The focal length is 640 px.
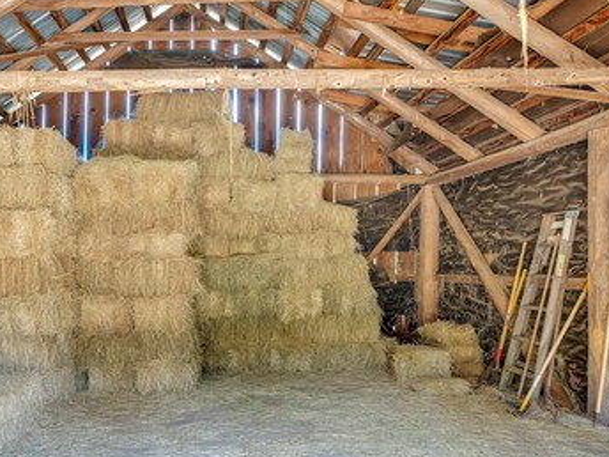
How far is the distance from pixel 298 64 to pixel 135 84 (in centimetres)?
549

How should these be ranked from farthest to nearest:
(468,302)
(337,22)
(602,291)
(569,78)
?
(468,302)
(337,22)
(602,291)
(569,78)

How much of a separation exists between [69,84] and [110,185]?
1904 mm

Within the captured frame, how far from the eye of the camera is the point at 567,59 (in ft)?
18.9

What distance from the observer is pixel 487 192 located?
8748 mm

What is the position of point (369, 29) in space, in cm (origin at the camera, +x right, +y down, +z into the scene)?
(64, -204, 684)

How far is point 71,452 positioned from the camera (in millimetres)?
4806

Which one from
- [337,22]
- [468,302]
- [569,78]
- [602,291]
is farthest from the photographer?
[468,302]

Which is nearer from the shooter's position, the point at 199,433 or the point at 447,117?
the point at 199,433

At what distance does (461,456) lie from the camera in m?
5.10

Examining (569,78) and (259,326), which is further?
(259,326)

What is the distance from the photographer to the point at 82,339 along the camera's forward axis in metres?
6.88

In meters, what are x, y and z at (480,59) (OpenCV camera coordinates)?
(1.71, -1.67, 6.72)

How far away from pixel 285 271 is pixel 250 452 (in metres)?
3.63

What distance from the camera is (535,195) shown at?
7.74 metres

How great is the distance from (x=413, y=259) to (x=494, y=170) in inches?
100

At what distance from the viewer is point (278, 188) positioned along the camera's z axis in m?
8.54

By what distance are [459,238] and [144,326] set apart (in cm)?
467

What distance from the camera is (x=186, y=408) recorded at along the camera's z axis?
248 inches

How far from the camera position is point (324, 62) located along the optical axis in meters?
8.38

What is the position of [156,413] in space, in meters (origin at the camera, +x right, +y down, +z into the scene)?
(-1.44, 1.81, 6.06)

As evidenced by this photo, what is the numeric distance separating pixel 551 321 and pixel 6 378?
536 cm
